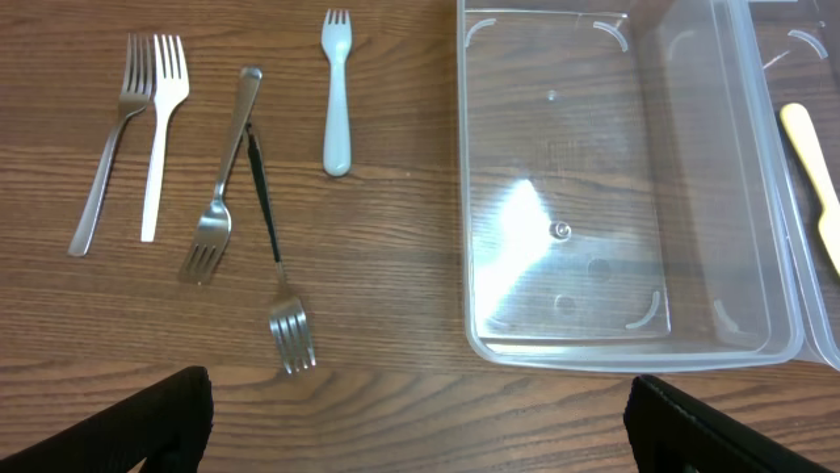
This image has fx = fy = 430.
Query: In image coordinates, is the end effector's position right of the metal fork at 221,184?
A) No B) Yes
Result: B)
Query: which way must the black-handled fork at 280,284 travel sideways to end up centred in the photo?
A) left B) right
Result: B)
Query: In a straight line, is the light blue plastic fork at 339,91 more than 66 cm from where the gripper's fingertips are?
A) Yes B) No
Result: B)
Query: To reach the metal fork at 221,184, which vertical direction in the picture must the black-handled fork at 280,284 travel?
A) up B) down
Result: A)
